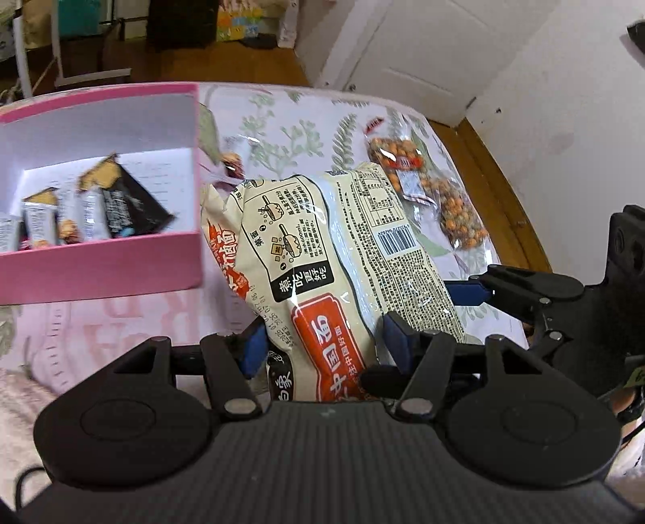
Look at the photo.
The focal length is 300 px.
Q: What's the straight distance from pixel (398, 190) over to pixel (356, 375), in cm? Roughly is fine.
A: around 35 cm
Q: How far do you reckon pixel (579, 186) is from pixel (166, 73), in cm? Roughly is fine.
A: around 203 cm
Q: Where along the depth axis is pixel (356, 375), counting from the camera, in cm? Roughly is fine.
A: around 14 cm
Q: Tell me the distance from the viewpoint to pixel (327, 114). Measure in cm. Roughly is fine.
A: around 50 cm
